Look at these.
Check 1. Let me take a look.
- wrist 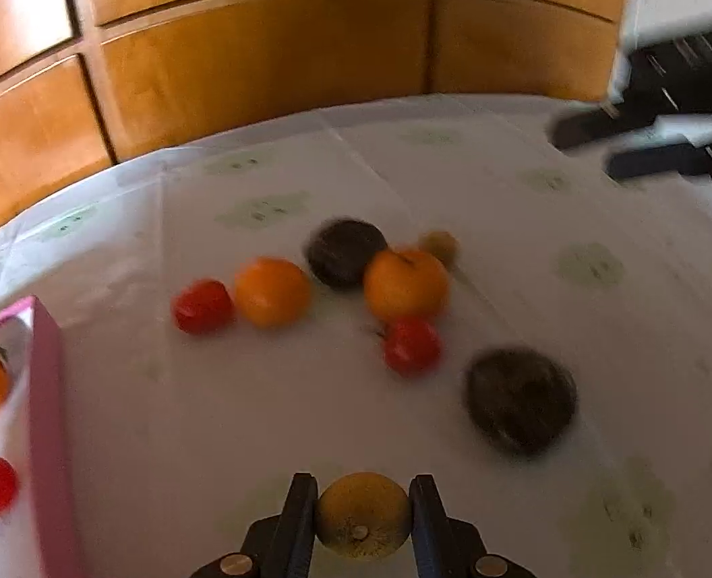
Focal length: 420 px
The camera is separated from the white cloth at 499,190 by 31 centimeters.
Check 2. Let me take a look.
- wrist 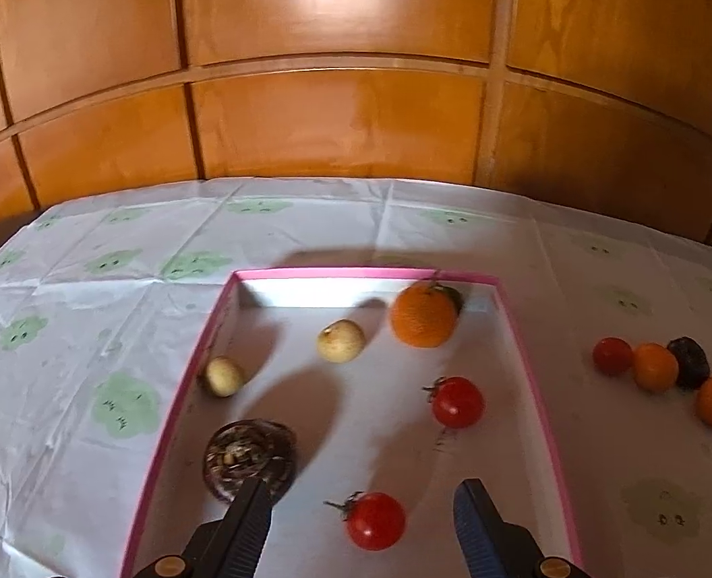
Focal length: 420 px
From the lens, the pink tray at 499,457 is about 20 centimeters away.
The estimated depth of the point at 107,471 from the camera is 19 centimeters.
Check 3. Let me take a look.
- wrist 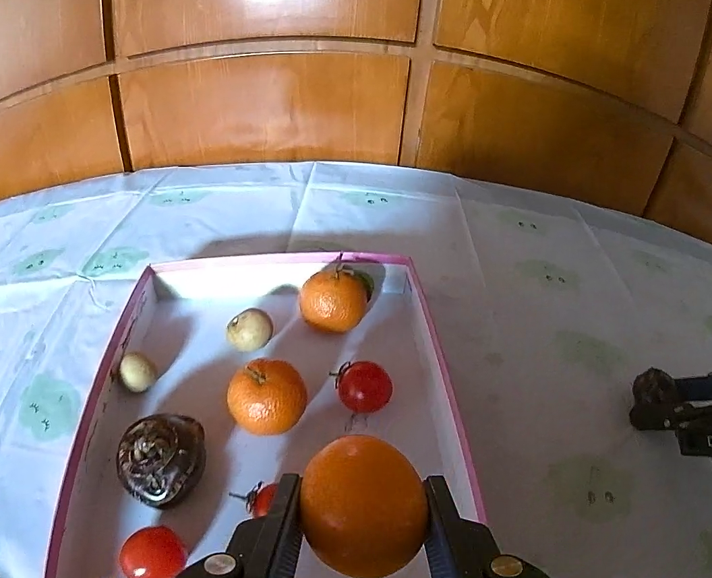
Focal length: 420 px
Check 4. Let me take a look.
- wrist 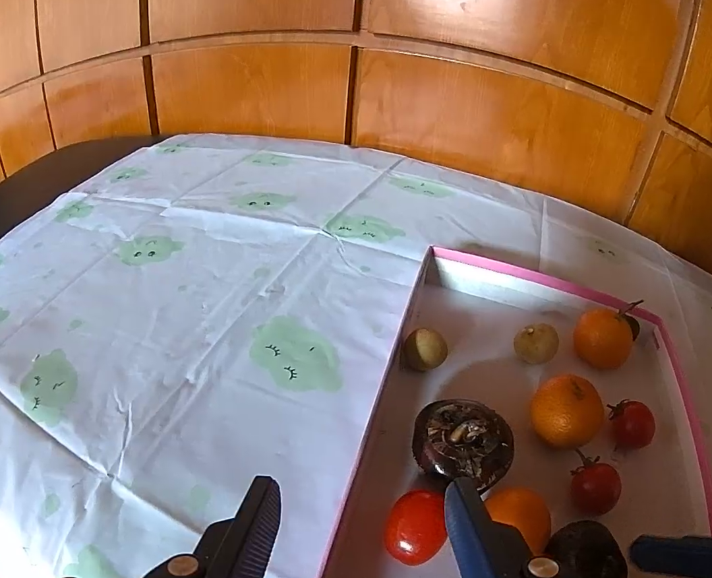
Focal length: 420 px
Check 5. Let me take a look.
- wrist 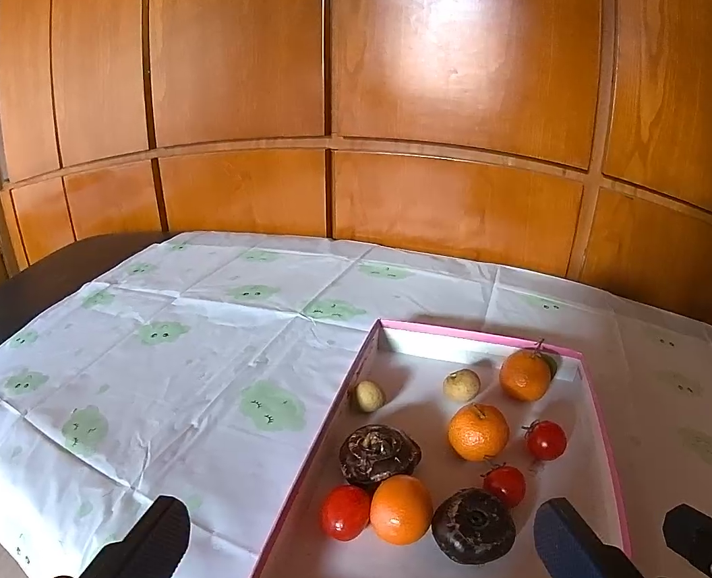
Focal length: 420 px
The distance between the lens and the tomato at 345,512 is 19 centimeters.
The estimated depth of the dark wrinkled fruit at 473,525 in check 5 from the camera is 18 centimeters.
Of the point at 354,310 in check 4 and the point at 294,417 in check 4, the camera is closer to the point at 294,417 in check 4.
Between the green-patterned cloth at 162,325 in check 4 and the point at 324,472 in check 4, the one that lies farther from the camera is the green-patterned cloth at 162,325 in check 4.
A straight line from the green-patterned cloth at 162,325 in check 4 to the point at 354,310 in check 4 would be 13 centimeters long.
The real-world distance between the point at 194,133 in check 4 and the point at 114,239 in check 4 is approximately 38 centimeters.
